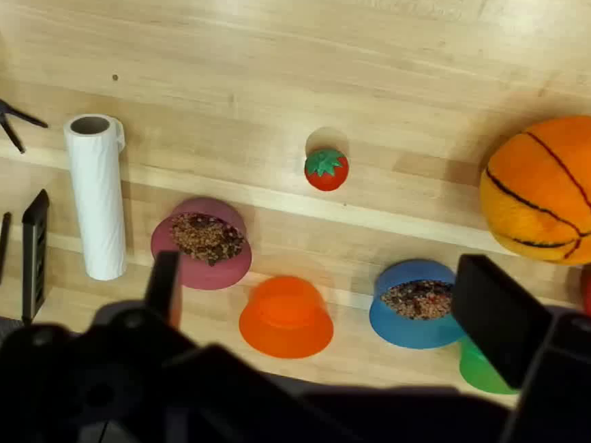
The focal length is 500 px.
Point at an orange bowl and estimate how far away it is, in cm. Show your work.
Position in the image: (285, 319)
Edges: (239, 317), (330, 317)
Span in the image = 330 - 239 = 91 px
True span ≈ 12.0 cm
Distance from the camera = focal length × true span / span in the image = 500 × 12.0 / 91 = 65.9 cm
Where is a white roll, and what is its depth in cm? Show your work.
Position in the image: (97, 196)
Edges: (74, 200), (122, 193)
Span in the image = √((122 - 74)² + (200 - 193)²) = 49 px
True span ≈ 5.3 cm
Distance from the camera = focal length × true span / span in the image = 500 × 5.3 / 49 = 54.1 cm
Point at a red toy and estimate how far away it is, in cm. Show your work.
Position in the image: (328, 177)
Edges: (326, 146), (326, 191)
Span in the image = 191 - 146 = 45 px
True span ≈ 4.6 cm
Distance from the camera = focal length × true span / span in the image = 500 × 4.6 / 45 = 51.1 cm
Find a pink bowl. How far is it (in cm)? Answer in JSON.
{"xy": [201, 247], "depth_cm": 61.5}
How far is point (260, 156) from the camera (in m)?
0.543
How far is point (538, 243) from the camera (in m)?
0.444
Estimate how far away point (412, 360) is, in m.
0.705
